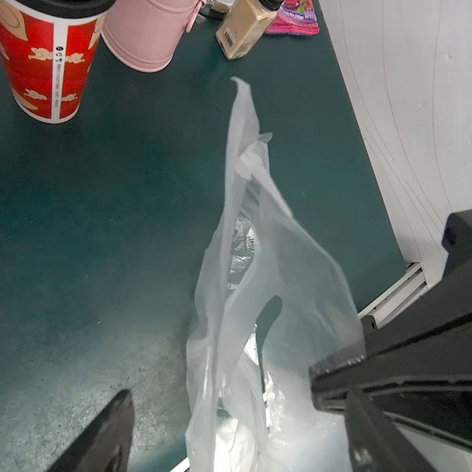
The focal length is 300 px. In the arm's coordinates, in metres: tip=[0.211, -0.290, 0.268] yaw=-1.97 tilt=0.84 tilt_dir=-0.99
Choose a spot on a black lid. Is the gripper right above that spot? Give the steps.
Black lid: pixel (91, 3)
Going straight down, the gripper lands at: (110, 338)
Offset right in the image ≈ -0.051 m
Offset up in the image ≈ 0.204 m
Image right, in the arm's axes = (cos(yaw), sin(yaw)) = (cos(-1.97), sin(-1.97)) = (-0.389, -0.921)
Image up, in the arm's axes = (-sin(yaw), cos(yaw)) = (0.921, -0.389)
Move = offset right × image right + offset up × image up = -0.051 × (-0.389, -0.921) + 0.204 × (0.921, -0.389) = (0.208, -0.032) m
Target = tip + move = (0.211, -0.290) + (0.208, -0.032) = (0.419, -0.322) m
Length of the move = √(0.208² + (-0.032)²) = 0.210 m
Lined up (within 0.02 m)? 0.210 ≥ 0.02, so no
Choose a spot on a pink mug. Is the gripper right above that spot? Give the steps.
Pink mug: pixel (150, 18)
Going straight down, the gripper lands at: (110, 338)
Offset right in the image ≈ 0.001 m
Offset up in the image ≈ 0.293 m
Image right, in the arm's axes = (cos(yaw), sin(yaw)) = (cos(-1.97), sin(-1.97)) = (-0.389, -0.921)
Image up, in the arm's axes = (-sin(yaw), cos(yaw)) = (0.921, -0.389)
Move = offset right × image right + offset up × image up = 0.001 × (-0.389, -0.921) + 0.293 × (0.921, -0.389) = (0.269, -0.115) m
Target = tip + move = (0.211, -0.290) + (0.269, -0.115) = (0.480, -0.405) m
Length of the move = √(0.269² + (-0.115)²) = 0.293 m
Lined up (within 0.02 m)? 0.293 ≥ 0.02, so no
